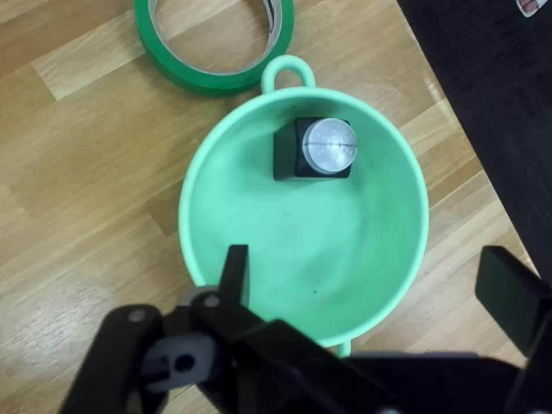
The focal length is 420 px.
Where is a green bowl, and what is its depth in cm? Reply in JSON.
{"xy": [292, 230], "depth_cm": 29.8}
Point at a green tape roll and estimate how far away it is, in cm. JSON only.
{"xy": [210, 83], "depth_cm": 25.6}
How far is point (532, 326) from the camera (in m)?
0.128
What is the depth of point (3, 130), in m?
0.251
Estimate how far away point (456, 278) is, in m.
0.334
